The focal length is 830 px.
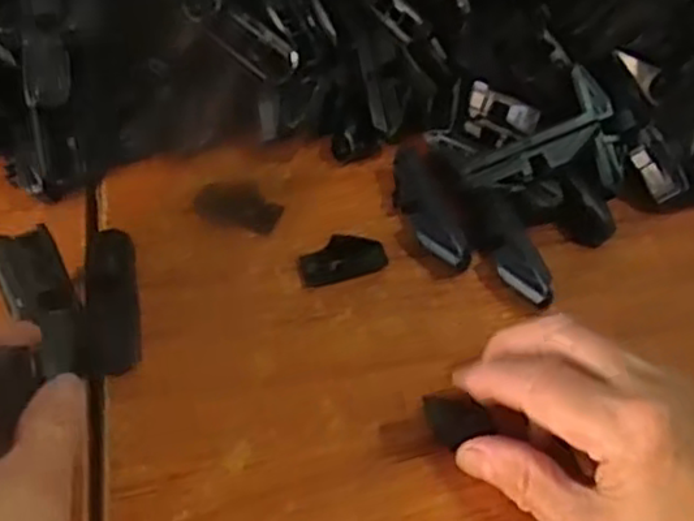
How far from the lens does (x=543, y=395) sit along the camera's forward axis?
313mm

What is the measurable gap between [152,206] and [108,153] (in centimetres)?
4.0

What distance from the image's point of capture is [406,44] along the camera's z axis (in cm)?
44.2

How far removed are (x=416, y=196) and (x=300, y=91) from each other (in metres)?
0.081

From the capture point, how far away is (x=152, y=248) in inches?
16.12

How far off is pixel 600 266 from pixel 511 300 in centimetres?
5.5

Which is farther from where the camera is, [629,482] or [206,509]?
[206,509]

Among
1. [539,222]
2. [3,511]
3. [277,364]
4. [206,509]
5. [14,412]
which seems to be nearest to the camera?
[3,511]

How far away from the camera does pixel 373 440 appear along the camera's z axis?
0.350 m

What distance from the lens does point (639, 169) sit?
43.2 cm

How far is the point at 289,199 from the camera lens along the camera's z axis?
1.397 ft

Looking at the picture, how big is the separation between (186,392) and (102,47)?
0.608 feet

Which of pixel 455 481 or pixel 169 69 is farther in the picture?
pixel 169 69

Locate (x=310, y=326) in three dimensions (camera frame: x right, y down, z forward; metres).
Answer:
(-0.017, 0.030, 0.383)

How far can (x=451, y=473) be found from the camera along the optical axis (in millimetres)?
344

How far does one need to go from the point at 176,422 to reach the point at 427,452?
0.108 meters

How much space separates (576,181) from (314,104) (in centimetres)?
13.9

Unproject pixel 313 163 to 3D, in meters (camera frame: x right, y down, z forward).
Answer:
(-0.018, -0.052, 0.444)

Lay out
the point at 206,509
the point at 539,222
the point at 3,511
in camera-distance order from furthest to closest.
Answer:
the point at 539,222 → the point at 206,509 → the point at 3,511

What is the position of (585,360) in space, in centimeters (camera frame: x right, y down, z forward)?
(9.2, 3.9, 32.1)

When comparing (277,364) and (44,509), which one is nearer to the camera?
(44,509)

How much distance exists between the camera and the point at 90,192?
16.86 inches

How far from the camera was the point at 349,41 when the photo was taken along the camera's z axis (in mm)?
437
